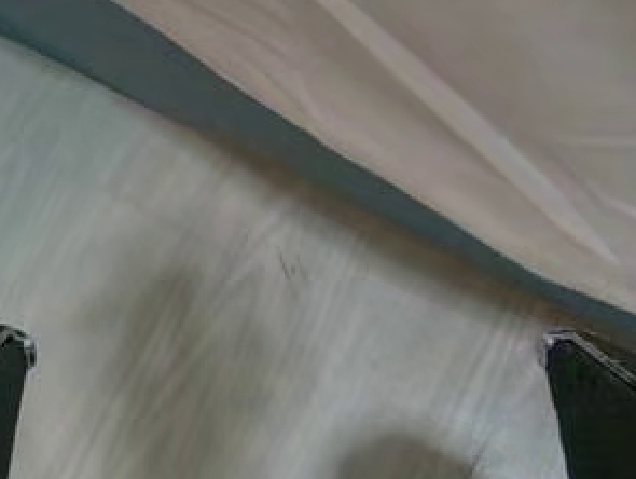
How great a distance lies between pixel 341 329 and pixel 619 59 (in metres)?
0.326

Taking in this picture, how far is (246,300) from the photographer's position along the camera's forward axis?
51.4cm

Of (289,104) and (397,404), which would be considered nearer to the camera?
(289,104)

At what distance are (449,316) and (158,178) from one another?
0.637ft

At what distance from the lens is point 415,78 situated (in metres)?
0.250

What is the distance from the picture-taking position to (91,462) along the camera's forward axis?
48.8 cm

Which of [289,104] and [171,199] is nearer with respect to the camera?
[289,104]

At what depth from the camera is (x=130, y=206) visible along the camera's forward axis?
0.530 meters

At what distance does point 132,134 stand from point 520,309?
257mm

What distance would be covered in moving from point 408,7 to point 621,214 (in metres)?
0.089

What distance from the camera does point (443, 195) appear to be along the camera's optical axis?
29.6cm

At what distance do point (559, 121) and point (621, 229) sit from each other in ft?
0.155

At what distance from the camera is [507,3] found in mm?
203

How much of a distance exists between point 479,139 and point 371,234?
0.269 m

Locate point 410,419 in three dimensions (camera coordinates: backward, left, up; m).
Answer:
(-0.494, -0.051, -0.100)

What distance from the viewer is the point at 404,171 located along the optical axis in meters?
0.297

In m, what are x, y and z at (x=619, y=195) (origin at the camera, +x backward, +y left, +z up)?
(-0.250, -0.083, 0.012)

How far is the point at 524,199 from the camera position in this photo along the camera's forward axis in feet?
0.901

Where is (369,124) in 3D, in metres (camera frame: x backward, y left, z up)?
(-0.284, -0.016, 0.037)

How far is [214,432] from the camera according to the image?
49.4cm

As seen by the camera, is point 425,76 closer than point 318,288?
Yes
